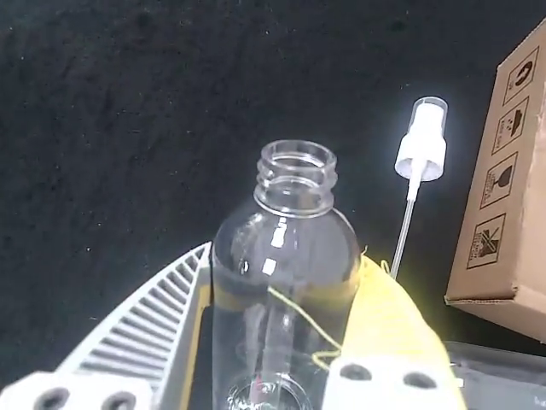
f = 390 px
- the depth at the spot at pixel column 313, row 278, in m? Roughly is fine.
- 0.10 m
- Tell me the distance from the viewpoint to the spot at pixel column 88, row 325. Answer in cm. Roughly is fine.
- 18 cm
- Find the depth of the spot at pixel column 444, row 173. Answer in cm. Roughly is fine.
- 21 cm
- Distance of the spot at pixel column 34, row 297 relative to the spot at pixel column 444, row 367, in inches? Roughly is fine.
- 7 in
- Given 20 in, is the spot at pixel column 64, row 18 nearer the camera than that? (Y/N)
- Y
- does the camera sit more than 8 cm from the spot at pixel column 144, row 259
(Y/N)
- Y
